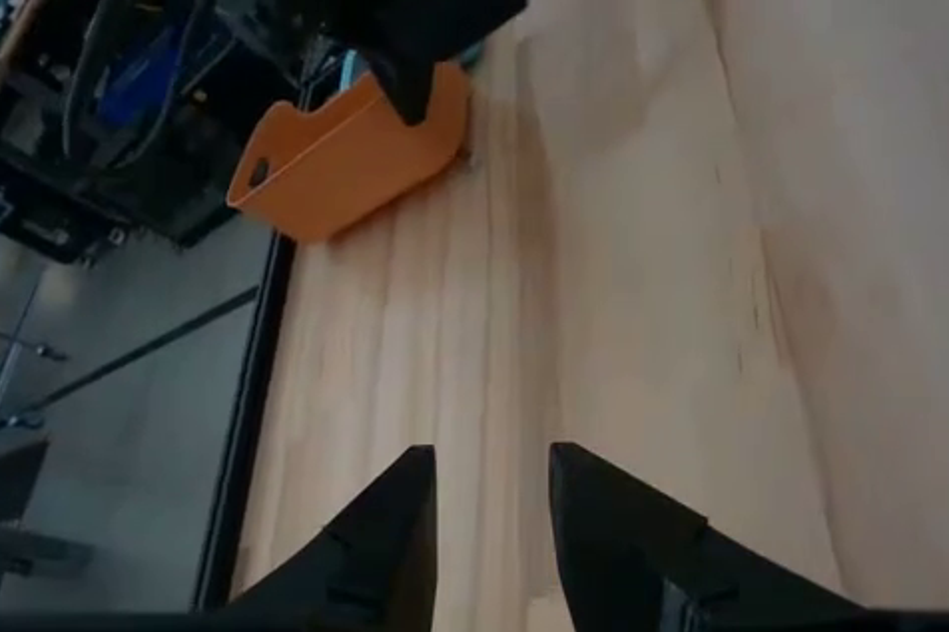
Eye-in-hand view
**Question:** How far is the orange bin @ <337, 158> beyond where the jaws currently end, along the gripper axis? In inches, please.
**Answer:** 16.0 inches.

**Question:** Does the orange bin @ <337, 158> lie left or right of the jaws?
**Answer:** Left.

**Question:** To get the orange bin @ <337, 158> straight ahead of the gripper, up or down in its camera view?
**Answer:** Up.

